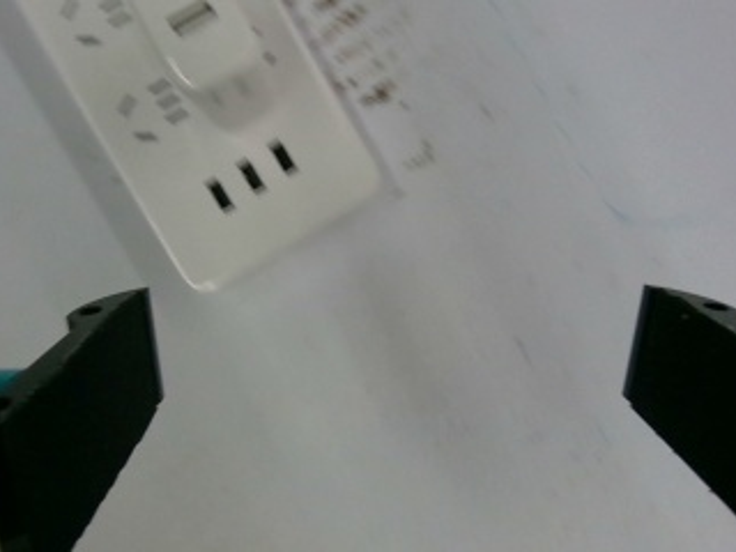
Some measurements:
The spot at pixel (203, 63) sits 7 inches from the camera.
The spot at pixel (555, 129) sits 9 inches from the camera.
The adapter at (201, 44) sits 7 inches from the camera.
